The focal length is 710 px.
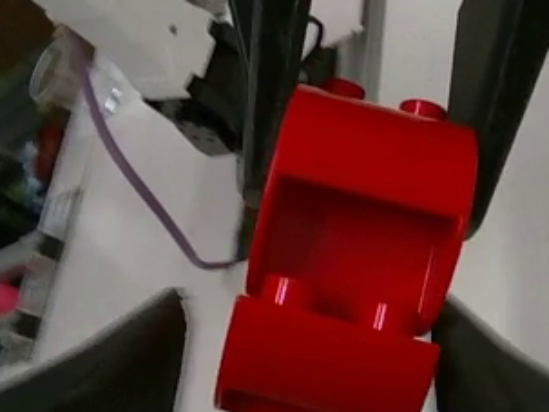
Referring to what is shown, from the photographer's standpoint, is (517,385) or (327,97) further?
(327,97)

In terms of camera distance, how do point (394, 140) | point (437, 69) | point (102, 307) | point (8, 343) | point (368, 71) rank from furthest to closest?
1. point (8, 343)
2. point (102, 307)
3. point (368, 71)
4. point (437, 69)
5. point (394, 140)

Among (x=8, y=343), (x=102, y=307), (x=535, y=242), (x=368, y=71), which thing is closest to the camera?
(x=535, y=242)

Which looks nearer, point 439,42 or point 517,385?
point 517,385

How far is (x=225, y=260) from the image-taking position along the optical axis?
25.84 inches

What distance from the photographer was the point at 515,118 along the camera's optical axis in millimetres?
125

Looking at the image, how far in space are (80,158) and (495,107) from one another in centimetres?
96.5

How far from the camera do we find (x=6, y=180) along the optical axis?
3195 millimetres

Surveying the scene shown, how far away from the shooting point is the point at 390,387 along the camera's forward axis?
0.106 meters

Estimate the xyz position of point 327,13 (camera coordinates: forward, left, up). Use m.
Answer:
(0.692, -0.052, 0.186)

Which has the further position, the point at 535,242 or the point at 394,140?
the point at 535,242

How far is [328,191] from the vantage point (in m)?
0.113

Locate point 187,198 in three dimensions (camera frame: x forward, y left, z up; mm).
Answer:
(758, 90, 7)

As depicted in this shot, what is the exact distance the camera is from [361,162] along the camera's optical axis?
111mm

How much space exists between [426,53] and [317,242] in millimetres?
486

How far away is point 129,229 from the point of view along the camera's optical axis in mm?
836

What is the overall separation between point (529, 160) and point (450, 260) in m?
0.365

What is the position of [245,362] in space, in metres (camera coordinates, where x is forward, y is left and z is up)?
(0.108, 0.004, -0.024)

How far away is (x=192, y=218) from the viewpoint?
73.0 centimetres

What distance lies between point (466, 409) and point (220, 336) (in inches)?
20.39

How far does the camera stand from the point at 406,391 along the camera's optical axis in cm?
10.6
